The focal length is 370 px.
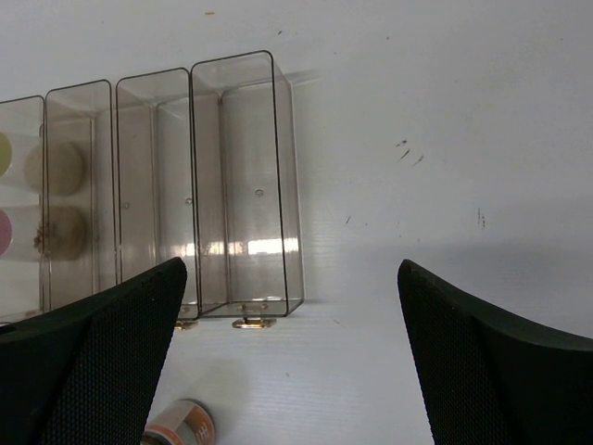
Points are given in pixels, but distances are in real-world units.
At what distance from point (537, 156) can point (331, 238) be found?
197 mm

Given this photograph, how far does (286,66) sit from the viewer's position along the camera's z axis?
0.371 metres

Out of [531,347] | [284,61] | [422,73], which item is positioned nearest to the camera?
[531,347]

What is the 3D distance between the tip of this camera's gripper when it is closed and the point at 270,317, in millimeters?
189

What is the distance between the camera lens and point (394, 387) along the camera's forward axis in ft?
1.088

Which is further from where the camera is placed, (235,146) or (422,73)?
(235,146)

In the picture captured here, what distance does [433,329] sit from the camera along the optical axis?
0.350 feet

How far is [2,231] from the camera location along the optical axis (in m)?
0.326

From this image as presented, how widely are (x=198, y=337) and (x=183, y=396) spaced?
0.064m

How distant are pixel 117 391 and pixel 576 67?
401mm

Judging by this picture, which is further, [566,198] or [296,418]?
[296,418]

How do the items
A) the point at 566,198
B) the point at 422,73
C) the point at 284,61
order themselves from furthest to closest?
1. the point at 284,61
2. the point at 422,73
3. the point at 566,198

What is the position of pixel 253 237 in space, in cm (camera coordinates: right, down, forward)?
(-5.2, 1.8, 36.8)

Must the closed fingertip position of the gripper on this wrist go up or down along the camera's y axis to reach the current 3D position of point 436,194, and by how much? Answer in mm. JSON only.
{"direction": "up", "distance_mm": 43}

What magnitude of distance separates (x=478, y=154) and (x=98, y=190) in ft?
1.315

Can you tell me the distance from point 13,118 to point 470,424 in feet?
1.650

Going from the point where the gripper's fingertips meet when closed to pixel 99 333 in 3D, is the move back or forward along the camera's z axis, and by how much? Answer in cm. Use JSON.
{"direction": "back", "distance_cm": 6.2}

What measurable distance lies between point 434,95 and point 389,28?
8.0 cm

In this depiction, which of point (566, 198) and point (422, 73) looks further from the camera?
point (422, 73)

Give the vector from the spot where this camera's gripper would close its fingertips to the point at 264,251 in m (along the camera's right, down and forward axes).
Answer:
(-0.034, 0.013, 0.215)

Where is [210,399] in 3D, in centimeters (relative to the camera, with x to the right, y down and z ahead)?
(-9.6, 18.3, 37.0)

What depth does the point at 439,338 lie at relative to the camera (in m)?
0.102

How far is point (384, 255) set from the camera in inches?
13.37

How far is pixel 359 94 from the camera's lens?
13.88 inches

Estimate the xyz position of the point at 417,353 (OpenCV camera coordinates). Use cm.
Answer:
(3.8, 4.5, 12.3)

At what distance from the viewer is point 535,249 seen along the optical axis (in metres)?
0.312

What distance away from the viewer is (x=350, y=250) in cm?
34.7
